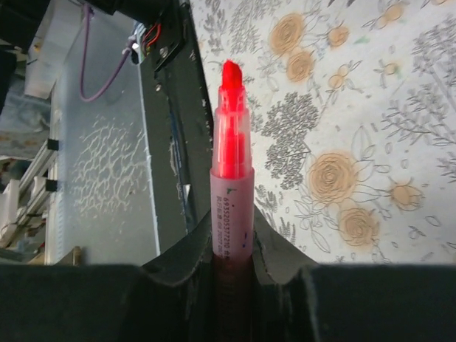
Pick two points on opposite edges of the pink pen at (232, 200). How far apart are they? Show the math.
Real span ≈ 1.1 cm
Endpoints: (211, 200), (253, 201)
Span in pixels = sqrt((253 - 211)^2 + (201 - 200)^2) = 42 px
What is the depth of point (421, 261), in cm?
19.4
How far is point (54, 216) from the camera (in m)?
0.702
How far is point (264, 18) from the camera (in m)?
0.326
